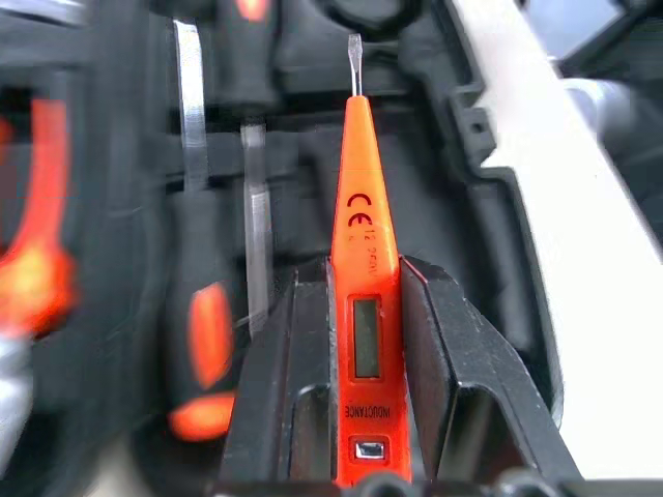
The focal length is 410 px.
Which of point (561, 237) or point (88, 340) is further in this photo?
point (561, 237)

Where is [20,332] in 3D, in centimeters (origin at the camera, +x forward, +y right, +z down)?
(12.2, -9.4, 2.5)

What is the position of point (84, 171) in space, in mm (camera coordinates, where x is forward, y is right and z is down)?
(142, -86, -28)

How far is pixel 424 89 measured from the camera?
0.174 meters

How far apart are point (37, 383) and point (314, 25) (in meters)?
0.170

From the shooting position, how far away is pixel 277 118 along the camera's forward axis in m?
0.163

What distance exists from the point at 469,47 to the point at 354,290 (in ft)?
0.465

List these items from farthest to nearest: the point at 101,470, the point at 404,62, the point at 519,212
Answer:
the point at 404,62, the point at 519,212, the point at 101,470

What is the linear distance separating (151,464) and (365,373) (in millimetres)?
72

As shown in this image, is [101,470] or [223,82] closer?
[101,470]

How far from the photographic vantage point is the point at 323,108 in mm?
170

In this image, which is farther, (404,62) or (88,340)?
(404,62)

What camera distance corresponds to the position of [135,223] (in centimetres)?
13.5

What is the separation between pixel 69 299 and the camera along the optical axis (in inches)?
4.96

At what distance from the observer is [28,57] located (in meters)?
0.159

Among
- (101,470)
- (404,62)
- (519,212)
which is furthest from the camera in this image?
(404,62)

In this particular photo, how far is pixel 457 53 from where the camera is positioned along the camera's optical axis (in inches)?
6.99

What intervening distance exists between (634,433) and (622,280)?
5.9 centimetres

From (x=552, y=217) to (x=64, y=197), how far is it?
18.9 cm

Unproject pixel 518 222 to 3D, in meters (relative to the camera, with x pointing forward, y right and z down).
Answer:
(0.150, 0.069, -0.010)

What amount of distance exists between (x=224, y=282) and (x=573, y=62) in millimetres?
647

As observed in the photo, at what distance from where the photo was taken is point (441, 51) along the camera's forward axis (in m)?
0.180

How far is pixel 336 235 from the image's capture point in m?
0.091
